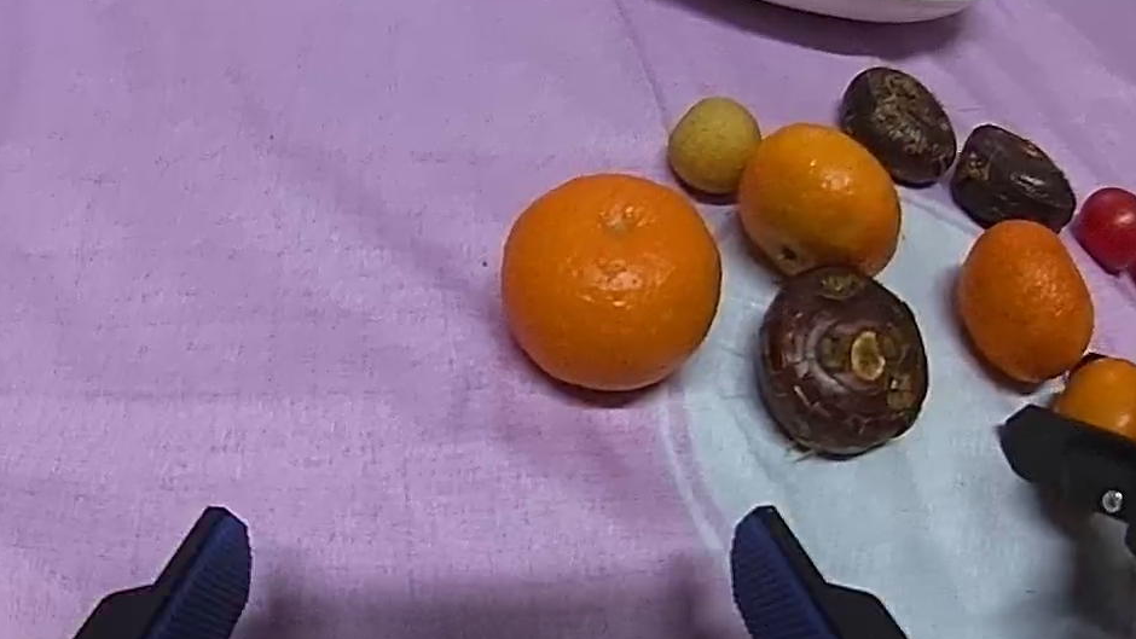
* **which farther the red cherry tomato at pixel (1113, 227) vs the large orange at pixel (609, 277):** red cherry tomato
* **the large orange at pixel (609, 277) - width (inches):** 1.7
